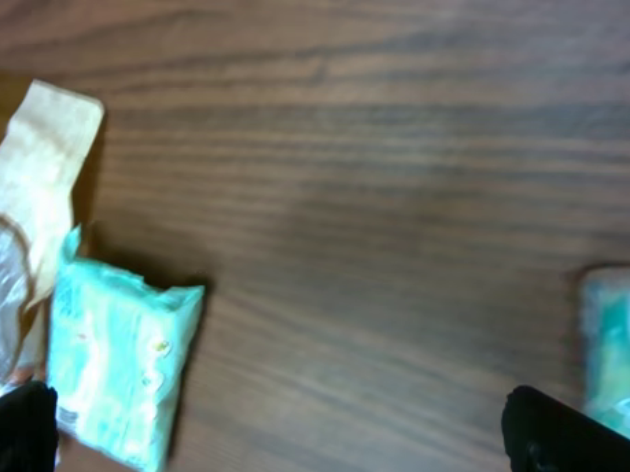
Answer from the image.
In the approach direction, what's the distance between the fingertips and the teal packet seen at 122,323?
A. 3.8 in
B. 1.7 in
A.
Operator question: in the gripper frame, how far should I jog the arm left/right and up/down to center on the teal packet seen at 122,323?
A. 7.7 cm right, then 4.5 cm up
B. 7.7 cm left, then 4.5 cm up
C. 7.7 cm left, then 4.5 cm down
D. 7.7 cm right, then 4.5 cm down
C.
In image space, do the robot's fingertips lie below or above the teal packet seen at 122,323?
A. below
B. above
A.
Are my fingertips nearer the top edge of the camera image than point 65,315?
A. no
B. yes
A.
